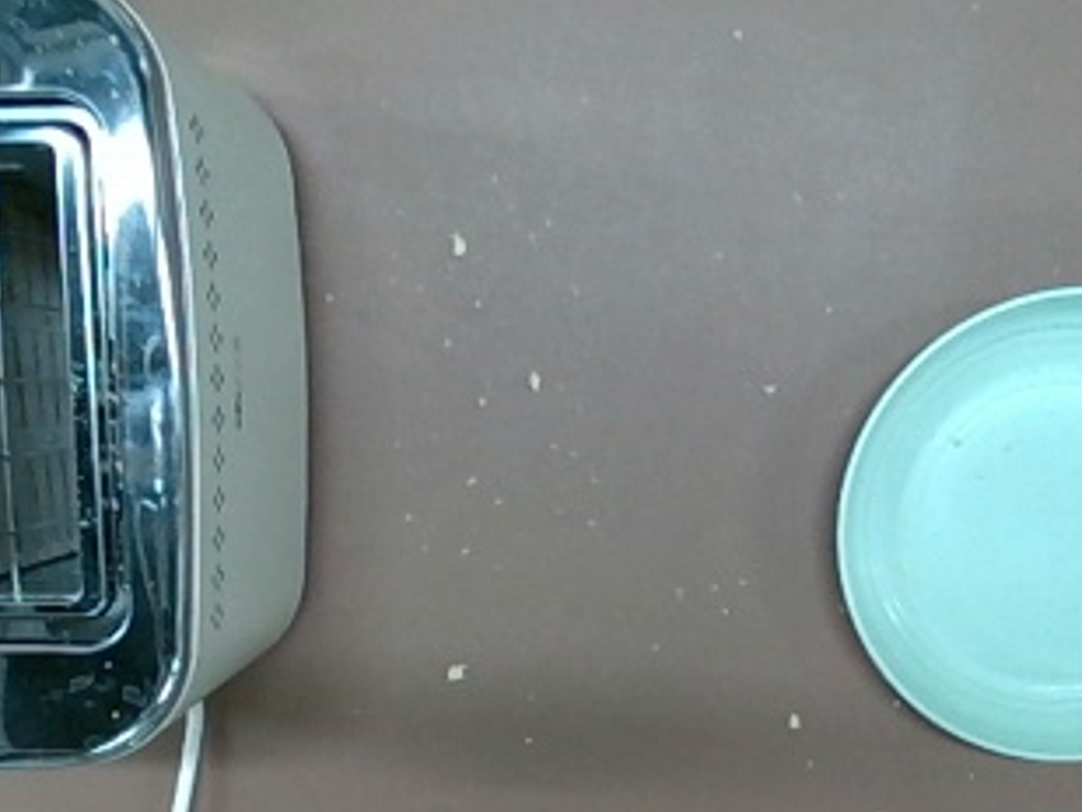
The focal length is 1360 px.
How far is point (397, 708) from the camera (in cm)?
60.7
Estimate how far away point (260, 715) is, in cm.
61.0
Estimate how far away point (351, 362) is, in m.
0.583
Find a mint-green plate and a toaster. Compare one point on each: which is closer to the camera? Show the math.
Mint-green plate: at (1080, 491), depth ≈ 57.3 cm
Toaster: at (82, 194), depth ≈ 39.8 cm
Depths: 39.8 < 57.3
Closer to the camera: toaster
